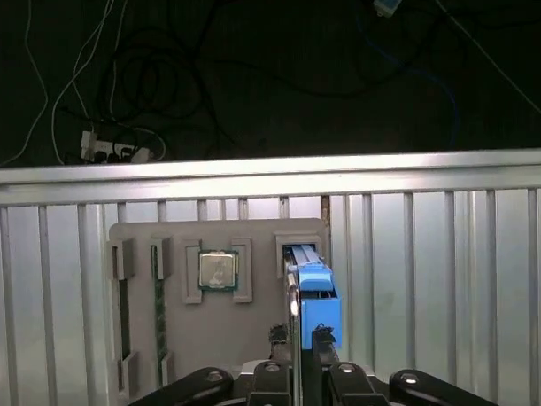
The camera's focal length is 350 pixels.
Q1. distance camera the point at (22, 285)
Give it in millimetres.
A1. 342

Q2. distance camera the point at (419, 204)
Give it in millimetres.
A2. 333

Q3. distance camera the point at (64, 153)
Give it in millimetres.
A3. 1181

Q4. distance camera the point at (194, 72)
Give it in millimetres.
A4. 1144

Q5. distance camera the point at (29, 312)
Give it in millimetres.
A5. 343

Q6. distance camera the point at (75, 298)
Give it in millimetres.
A6. 341

Q7. What's the camera's distance to the point at (174, 111)? Give it in millimetres.
A7. 1153

